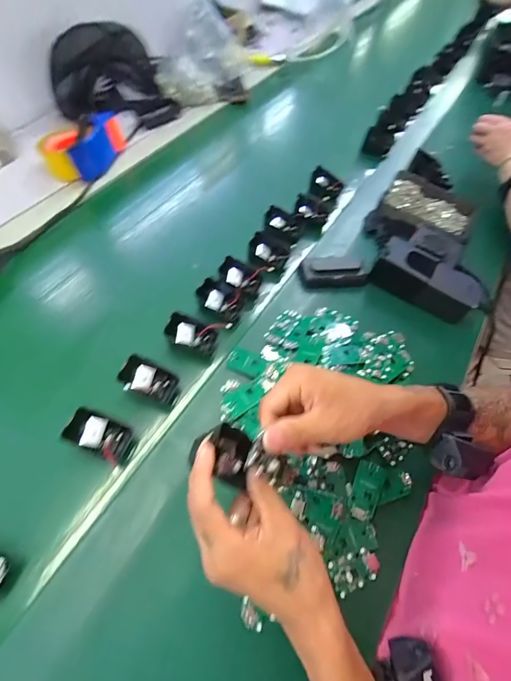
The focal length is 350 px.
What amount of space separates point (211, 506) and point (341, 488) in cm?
21.5

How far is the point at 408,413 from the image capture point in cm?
30.9

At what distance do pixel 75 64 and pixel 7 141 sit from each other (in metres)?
0.24

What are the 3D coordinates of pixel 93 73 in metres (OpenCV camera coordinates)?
(-0.366, -0.604, 0.795)

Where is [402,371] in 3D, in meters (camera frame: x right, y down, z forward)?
(0.199, 0.042, 0.476)

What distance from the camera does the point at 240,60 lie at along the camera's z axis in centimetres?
100.3

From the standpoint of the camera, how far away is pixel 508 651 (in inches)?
8.22

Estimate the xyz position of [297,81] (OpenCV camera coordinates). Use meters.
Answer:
(0.132, -0.813, 1.103)

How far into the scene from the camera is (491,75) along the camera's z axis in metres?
1.02

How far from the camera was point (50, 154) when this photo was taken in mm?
653

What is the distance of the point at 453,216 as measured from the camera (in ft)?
2.10

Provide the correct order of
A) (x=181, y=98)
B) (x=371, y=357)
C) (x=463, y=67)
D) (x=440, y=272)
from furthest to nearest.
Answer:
(x=463, y=67)
(x=181, y=98)
(x=440, y=272)
(x=371, y=357)

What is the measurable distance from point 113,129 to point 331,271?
1.692ft

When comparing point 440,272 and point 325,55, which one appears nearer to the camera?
point 440,272

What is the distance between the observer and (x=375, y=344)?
48.5cm

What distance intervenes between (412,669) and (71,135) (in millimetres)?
874

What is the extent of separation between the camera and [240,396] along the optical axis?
1.452 feet

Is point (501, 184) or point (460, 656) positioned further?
point (501, 184)

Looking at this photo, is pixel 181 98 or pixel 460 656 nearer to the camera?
pixel 460 656

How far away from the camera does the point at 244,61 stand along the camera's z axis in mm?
1013

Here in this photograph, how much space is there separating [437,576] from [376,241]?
1.618ft

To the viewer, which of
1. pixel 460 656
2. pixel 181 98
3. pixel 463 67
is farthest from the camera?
pixel 463 67

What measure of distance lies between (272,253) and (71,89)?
0.65 meters
